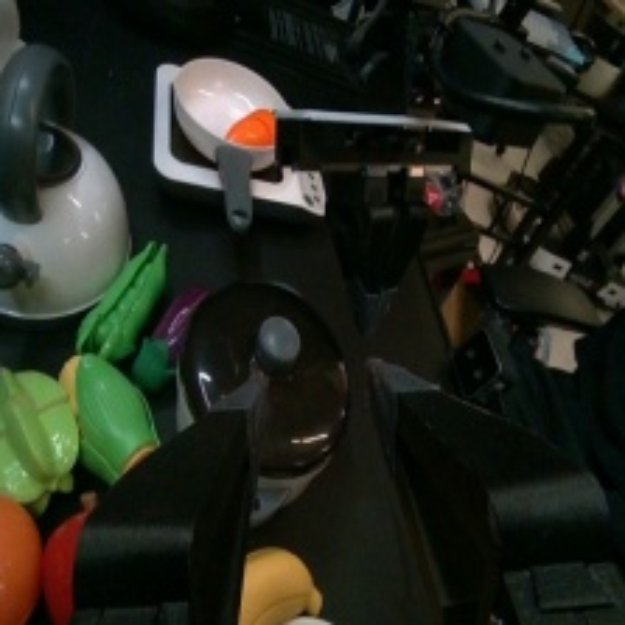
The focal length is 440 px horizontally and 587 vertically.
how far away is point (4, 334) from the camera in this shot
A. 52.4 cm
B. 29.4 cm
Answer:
B. 29.4 cm
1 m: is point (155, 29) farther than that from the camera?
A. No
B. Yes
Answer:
A. No
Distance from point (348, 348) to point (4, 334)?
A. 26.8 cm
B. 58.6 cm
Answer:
A. 26.8 cm
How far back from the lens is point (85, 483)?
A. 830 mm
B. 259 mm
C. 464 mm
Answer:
B. 259 mm
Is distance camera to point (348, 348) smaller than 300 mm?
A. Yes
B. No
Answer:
B. No
